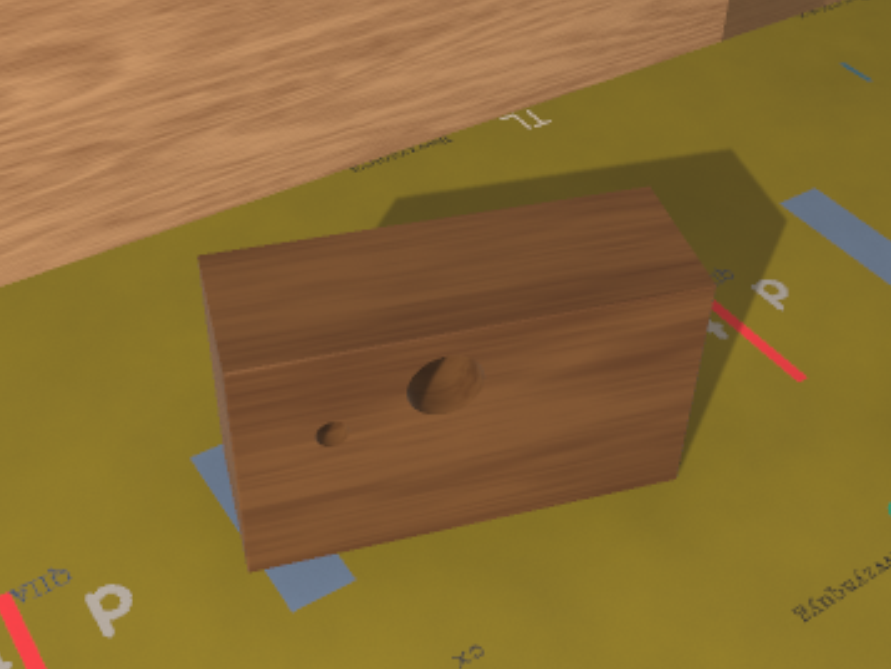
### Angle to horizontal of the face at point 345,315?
0 degrees

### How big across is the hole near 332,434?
0.4 inches

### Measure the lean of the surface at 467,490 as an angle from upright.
0 degrees

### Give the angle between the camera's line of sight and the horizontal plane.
43 degrees

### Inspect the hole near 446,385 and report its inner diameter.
0.8 inches

